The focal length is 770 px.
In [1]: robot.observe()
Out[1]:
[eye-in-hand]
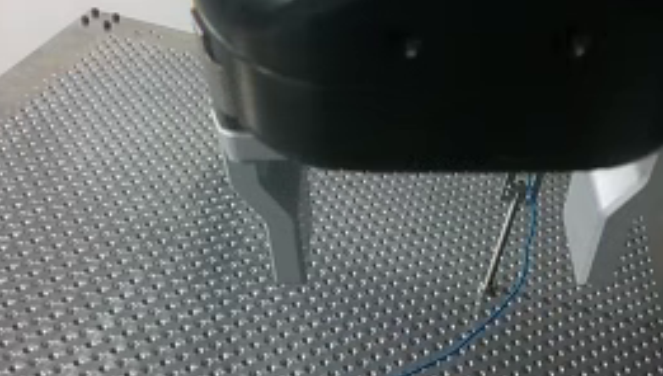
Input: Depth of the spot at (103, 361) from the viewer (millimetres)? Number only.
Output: 602
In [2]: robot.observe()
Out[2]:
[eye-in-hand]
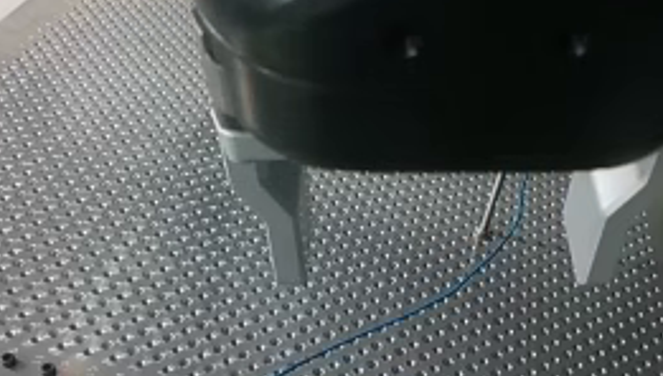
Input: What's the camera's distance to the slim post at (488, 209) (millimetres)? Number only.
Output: 737
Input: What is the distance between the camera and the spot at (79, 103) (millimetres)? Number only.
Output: 841
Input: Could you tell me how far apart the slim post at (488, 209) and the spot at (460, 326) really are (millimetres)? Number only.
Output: 138
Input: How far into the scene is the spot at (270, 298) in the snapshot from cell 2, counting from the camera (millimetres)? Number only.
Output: 648
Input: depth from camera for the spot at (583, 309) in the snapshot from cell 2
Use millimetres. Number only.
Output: 684
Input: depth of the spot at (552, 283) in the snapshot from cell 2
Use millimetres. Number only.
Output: 706
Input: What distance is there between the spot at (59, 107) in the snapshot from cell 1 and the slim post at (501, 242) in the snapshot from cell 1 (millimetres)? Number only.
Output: 521
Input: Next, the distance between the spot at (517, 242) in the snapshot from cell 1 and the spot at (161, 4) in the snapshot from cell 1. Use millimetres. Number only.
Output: 1044
